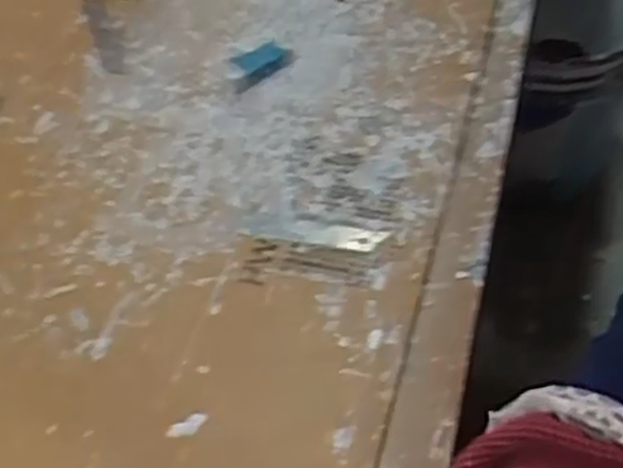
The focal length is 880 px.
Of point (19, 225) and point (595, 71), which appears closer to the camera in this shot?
point (19, 225)

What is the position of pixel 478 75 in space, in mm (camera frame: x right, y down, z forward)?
(118, -112, 621)

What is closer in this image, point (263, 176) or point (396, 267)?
point (396, 267)

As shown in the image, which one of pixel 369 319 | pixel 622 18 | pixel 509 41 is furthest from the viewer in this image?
pixel 622 18

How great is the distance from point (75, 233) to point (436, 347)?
0.24 meters

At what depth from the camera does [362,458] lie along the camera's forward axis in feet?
1.49

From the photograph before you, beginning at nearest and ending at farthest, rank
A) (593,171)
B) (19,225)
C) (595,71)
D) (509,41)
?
(19,225) < (509,41) < (595,71) < (593,171)

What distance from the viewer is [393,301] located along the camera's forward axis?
514mm

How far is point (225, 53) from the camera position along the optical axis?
650mm

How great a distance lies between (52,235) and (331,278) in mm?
184

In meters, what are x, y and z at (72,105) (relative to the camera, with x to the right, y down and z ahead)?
(-0.173, -0.093, 0.639)

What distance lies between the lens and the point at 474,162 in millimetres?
581

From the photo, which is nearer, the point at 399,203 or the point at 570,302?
the point at 399,203

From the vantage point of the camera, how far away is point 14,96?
0.64 metres

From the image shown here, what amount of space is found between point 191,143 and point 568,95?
79.5 centimetres

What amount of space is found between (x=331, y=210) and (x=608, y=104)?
1.14 meters

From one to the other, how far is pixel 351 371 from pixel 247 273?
9.2 cm

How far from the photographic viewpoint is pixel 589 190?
5.336 feet

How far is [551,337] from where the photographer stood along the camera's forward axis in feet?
4.54

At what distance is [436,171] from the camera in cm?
57.4

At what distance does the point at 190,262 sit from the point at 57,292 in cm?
8.2

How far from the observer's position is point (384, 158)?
1.903 ft

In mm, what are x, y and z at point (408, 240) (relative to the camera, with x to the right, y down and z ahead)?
(60, 4, 540)
